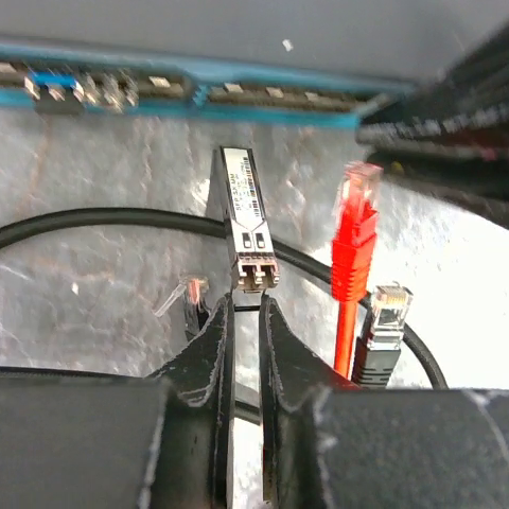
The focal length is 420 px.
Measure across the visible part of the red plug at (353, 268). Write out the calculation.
Real size ≈ 1.2 cm
Edge pixels: (332, 266), (368, 271)
Size in the image = √((368 − 332)² + (271 − 266)²) = 36 px
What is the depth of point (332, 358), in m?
0.179
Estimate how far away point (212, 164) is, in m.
0.159
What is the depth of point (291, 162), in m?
0.169
